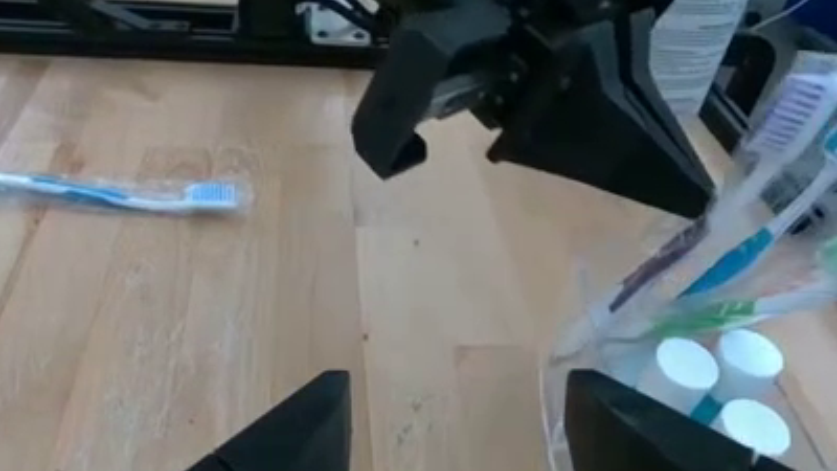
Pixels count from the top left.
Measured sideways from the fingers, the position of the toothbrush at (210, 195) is 0.123 meters to the left.
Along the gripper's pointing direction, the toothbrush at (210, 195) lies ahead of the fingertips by 0.315 meters.
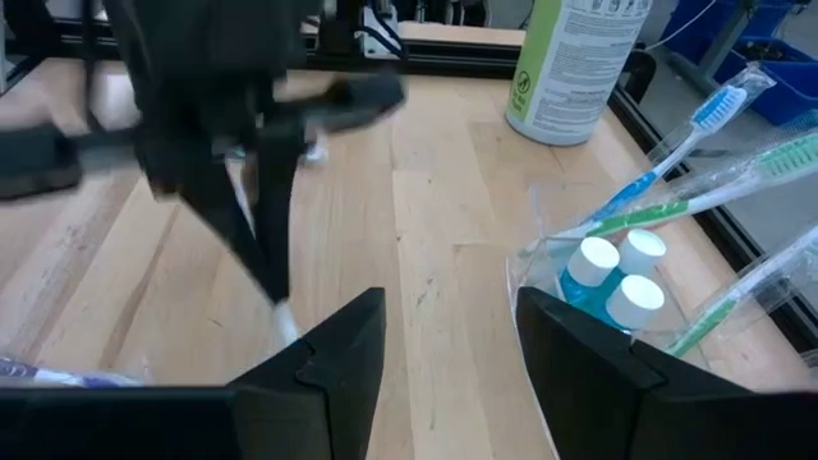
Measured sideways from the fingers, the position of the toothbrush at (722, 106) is 0.172 meters to the right.
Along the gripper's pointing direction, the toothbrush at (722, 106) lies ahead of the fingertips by 0.156 meters.
